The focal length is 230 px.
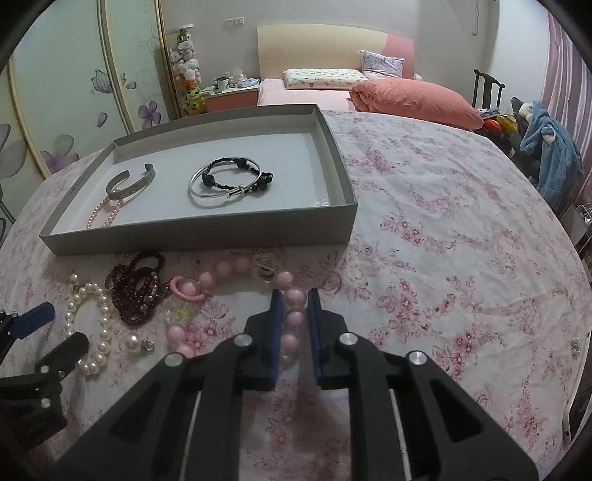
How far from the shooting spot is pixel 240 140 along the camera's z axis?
0.260 meters

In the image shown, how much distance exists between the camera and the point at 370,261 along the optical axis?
145mm

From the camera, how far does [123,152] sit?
0.868 ft

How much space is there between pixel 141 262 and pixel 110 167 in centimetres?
24.2

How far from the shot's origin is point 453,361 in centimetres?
9.7

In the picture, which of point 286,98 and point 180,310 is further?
point 286,98

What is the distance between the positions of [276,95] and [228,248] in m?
1.539

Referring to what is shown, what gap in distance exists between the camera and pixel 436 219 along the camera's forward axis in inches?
6.61

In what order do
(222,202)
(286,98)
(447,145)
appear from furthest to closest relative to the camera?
(286,98) → (447,145) → (222,202)

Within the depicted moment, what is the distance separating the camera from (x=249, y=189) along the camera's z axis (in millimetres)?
188

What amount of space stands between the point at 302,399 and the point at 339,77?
1872 millimetres

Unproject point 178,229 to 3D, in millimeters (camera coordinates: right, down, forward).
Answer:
(-74, -8, 131)

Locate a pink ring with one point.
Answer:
[185,290]

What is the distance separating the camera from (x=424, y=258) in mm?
144

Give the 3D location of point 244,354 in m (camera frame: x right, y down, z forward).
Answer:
(-0.018, 0.039, 0.071)

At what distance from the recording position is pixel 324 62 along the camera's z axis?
1.557 meters

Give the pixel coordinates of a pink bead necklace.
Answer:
(295, 318)

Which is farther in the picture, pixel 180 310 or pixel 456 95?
pixel 456 95

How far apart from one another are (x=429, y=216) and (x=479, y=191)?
0.110m
